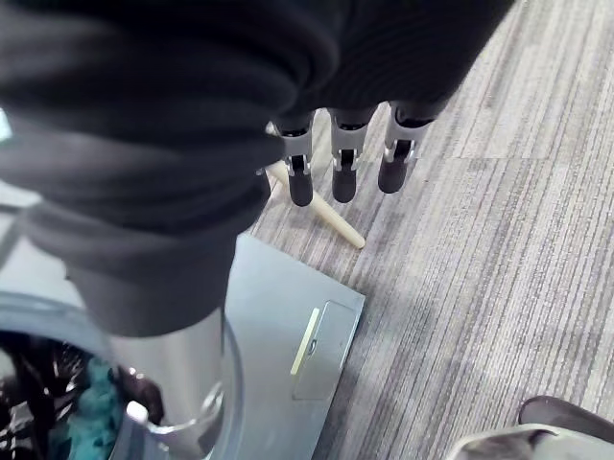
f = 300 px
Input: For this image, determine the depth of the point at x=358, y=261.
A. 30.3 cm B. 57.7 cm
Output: B
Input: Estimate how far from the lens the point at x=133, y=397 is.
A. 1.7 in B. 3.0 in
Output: B
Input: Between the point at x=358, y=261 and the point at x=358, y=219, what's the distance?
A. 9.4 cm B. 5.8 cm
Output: A
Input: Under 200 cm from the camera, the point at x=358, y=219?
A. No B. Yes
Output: B
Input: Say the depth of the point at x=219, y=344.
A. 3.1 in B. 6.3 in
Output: A
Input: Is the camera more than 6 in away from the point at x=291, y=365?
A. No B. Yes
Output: B
